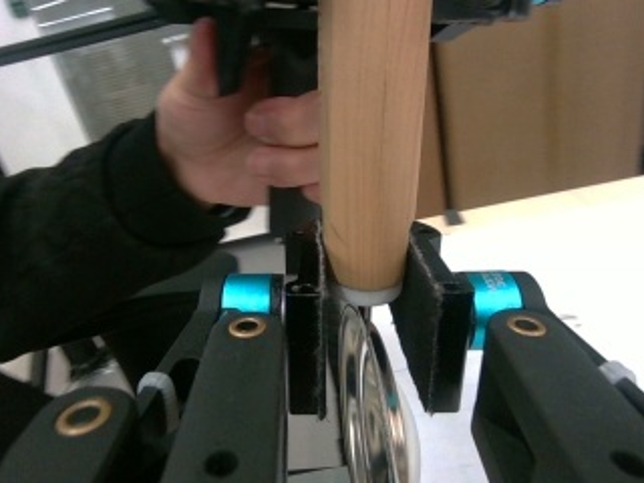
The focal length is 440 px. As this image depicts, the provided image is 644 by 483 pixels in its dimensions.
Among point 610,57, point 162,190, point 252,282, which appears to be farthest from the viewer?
point 610,57

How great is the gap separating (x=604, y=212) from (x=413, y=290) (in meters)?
0.477

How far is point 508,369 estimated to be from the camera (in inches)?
2.59

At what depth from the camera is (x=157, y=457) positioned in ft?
0.200

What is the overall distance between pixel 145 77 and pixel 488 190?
1.690m

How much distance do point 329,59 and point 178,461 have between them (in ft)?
0.231

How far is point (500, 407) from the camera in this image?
7.1 centimetres

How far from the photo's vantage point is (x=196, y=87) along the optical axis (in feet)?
0.645

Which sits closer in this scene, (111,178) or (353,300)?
(353,300)

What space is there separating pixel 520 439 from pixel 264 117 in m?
0.162

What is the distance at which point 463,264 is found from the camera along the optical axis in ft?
1.443

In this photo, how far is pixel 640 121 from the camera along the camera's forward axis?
1.846m

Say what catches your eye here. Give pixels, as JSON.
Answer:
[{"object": "disc", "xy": [371, 401]}]

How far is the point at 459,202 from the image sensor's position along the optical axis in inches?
75.37

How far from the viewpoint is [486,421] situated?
7.6 centimetres

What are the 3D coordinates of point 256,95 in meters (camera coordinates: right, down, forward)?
(-0.032, -0.071, 0.212)

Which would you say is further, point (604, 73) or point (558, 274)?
point (604, 73)

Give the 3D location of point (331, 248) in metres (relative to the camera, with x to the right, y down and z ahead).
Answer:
(0.002, 0.002, 0.096)
